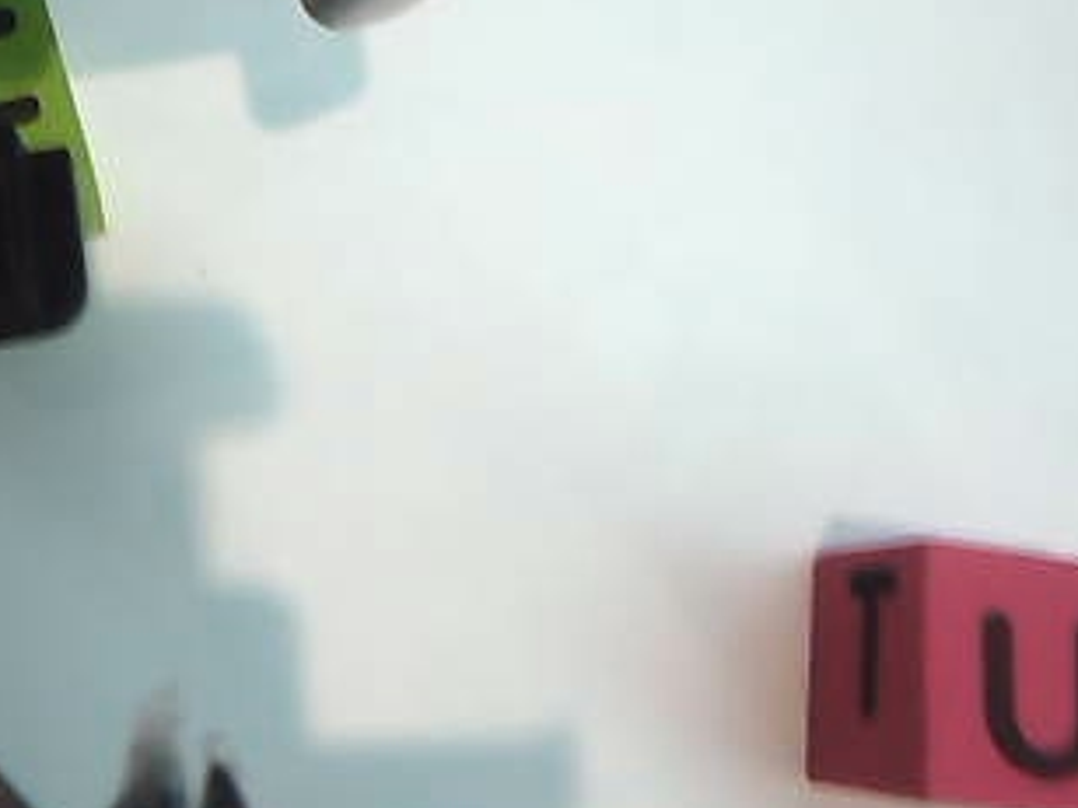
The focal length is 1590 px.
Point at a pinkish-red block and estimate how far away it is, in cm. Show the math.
Position in the image: (974, 673)
Edges: (977, 801), (1007, 551)
Size in pixels = sqrt((1007 - 977)^2 + (801 - 551)^2) = 252 px
Real size: about 4.8 cm
Depth = focal length * real size / size in pixels = 1590 * 4.8 / 252 = 30.3 cm
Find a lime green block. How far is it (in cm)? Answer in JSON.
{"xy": [19, 64], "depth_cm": 32.9}
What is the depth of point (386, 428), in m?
0.36
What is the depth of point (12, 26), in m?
0.33
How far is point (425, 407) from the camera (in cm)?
36.5
